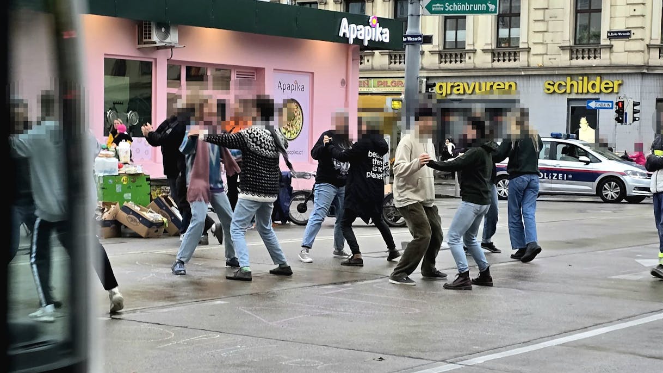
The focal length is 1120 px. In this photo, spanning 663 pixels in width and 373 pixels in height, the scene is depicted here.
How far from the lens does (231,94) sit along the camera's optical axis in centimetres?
1087

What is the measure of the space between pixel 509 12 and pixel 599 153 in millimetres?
15296

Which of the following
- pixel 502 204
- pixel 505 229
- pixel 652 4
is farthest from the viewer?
pixel 652 4

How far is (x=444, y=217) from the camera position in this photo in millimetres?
21330

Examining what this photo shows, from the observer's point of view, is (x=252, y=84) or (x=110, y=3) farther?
(x=110, y=3)

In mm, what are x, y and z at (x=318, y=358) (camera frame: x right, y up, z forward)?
(-86, -1138, 7403)

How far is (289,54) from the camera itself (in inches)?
939

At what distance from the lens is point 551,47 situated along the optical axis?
4262 cm

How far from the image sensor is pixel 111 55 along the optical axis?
20319 mm

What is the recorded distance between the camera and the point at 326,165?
1309 cm

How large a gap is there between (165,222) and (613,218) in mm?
9738

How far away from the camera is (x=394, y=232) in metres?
17.5

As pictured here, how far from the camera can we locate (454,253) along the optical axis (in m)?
10.9

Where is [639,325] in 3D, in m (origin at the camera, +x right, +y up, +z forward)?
(2.48, -1.12, 8.96)

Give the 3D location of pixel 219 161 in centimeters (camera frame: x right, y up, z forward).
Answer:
(-113, 26, 1139)

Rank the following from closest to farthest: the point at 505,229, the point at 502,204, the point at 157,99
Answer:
the point at 505,229 < the point at 157,99 < the point at 502,204

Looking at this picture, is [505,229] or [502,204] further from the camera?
[502,204]

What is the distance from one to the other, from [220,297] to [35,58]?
755 cm

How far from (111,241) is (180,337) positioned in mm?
7168

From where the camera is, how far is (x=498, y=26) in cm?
4359

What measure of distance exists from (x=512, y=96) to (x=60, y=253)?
43.7ft

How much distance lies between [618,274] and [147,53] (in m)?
11.3
